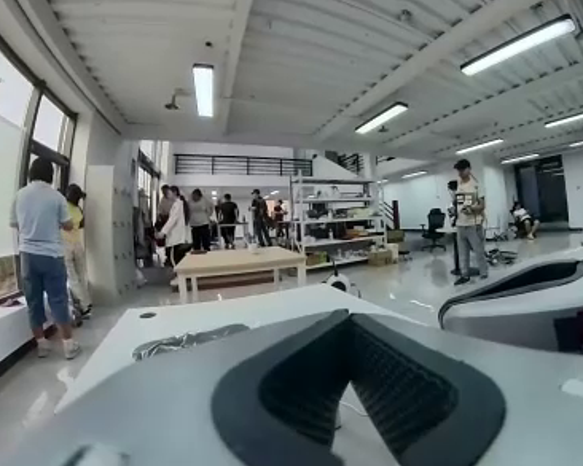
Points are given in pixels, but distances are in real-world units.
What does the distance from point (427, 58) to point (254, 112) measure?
2.776 meters

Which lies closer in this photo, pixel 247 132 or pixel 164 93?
pixel 164 93

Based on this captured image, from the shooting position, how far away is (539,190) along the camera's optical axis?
3.876 meters

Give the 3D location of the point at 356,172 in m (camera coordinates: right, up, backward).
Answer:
(1.441, 1.370, -5.165)

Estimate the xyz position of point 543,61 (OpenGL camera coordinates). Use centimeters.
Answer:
(303.3, 206.6, -143.1)

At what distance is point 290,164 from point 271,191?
0.795 meters

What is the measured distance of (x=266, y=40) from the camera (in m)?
1.997

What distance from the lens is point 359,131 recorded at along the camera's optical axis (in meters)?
3.623

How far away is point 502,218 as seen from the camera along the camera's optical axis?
4.419m

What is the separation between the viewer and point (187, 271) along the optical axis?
5.679 feet

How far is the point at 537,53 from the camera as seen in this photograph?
4.445 ft

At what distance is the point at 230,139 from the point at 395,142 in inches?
136.58

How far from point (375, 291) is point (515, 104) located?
4021 millimetres

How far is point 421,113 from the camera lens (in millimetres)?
3514

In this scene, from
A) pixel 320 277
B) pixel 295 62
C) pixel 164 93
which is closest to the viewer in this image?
pixel 295 62

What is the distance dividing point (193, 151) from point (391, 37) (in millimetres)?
4814

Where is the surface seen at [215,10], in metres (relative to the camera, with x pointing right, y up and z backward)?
(-0.769, 1.869, -1.565)

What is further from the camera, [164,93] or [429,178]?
[429,178]

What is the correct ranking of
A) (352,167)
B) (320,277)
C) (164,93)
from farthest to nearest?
(352,167), (320,277), (164,93)

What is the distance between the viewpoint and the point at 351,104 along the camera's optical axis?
3.309 m

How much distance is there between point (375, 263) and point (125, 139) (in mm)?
5260

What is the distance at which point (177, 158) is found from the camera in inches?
207.88

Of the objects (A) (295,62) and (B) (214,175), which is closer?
(A) (295,62)
